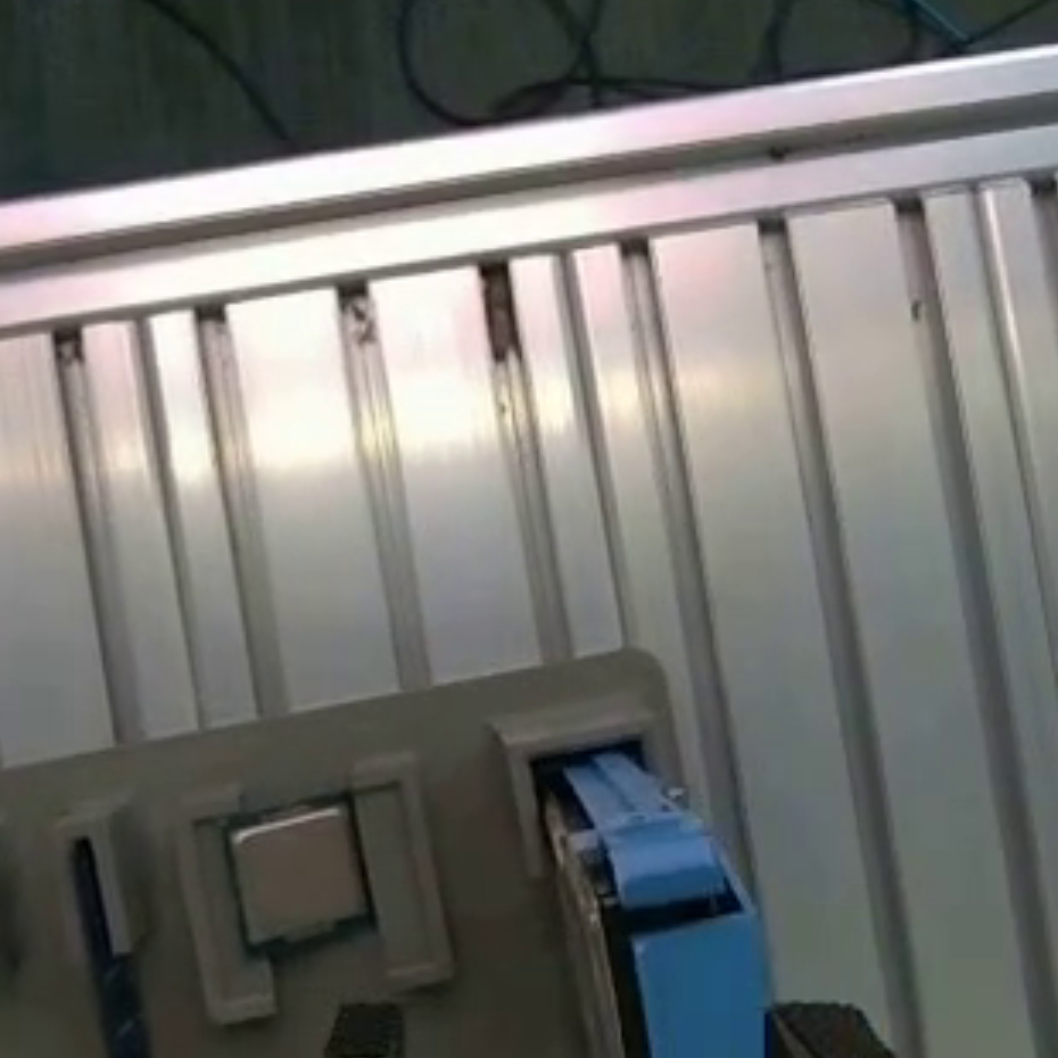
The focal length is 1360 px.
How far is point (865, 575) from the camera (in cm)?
38.1
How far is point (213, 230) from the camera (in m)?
0.38
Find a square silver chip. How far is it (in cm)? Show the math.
Location: (298, 882)
Endpoints: (285, 813), (311, 936)
Apparent size = sqrt((311 - 285)**2 + (936 - 813)**2) = 126 px
Actual size ~ 3.3 cm
Depth = focal length * actual size / apparent size = 1360 * 3.3 / 126 = 35.6 cm
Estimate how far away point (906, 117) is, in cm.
38.5
